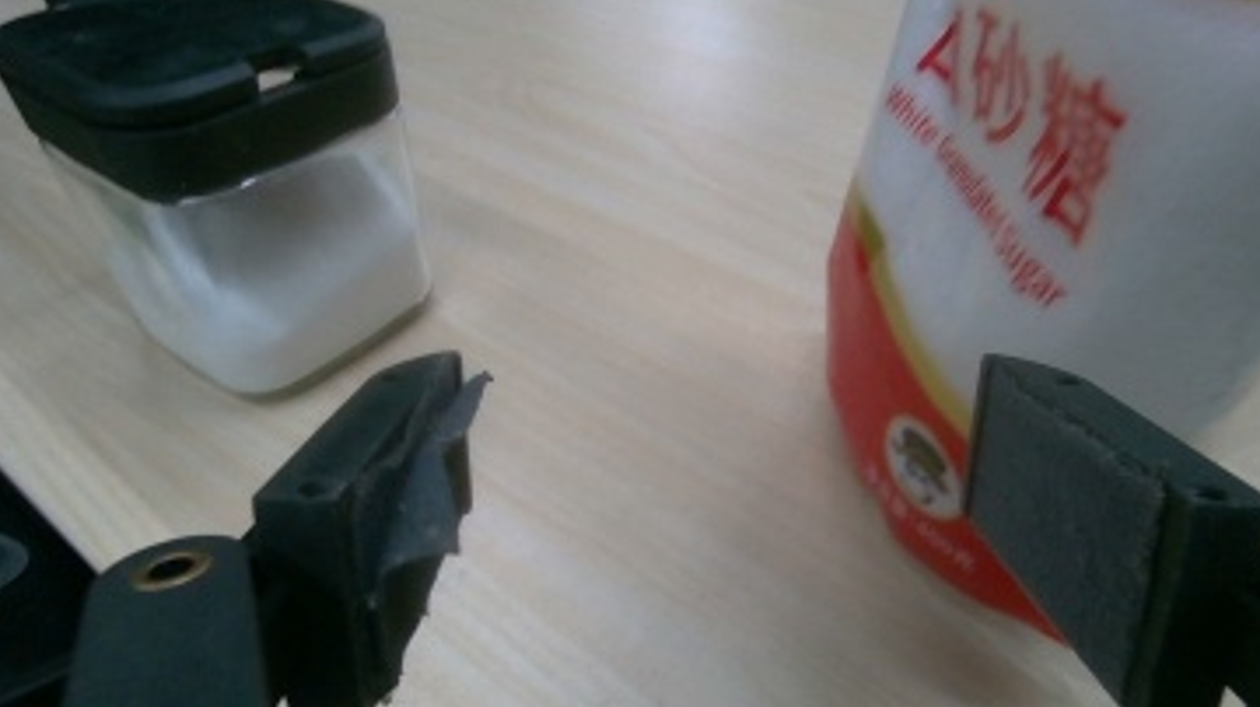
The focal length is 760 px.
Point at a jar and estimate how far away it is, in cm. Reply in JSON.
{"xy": [201, 89], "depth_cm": 15.9}
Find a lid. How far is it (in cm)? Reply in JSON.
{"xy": [138, 68], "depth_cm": 16.3}
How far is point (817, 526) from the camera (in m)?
0.187
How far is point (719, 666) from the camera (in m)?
0.161
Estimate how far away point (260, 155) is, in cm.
17.3
